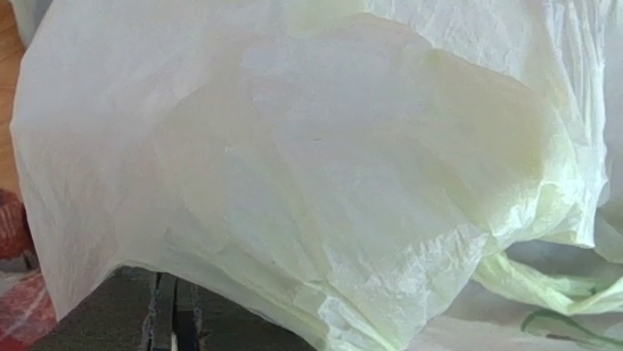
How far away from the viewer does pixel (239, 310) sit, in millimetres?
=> 99 millimetres
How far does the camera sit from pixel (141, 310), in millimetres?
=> 95 millimetres
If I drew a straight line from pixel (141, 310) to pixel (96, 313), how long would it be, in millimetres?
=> 6 millimetres
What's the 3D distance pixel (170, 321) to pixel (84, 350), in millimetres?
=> 16 millimetres
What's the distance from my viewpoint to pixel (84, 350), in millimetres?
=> 81 millimetres
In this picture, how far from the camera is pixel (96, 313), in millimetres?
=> 93 millimetres
